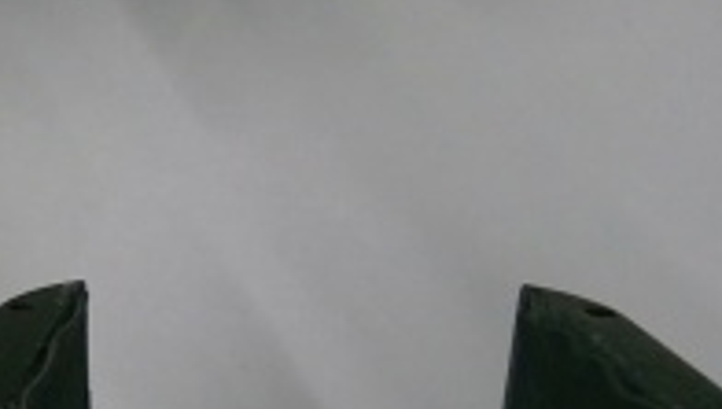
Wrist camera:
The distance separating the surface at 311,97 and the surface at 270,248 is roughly 5.1 centimetres.
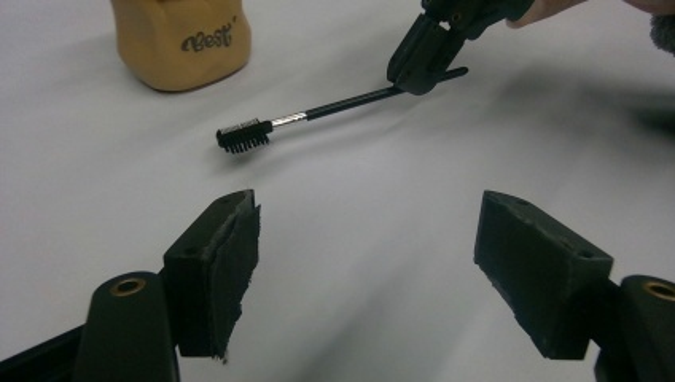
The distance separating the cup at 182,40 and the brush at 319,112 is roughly 9.0 centimetres.
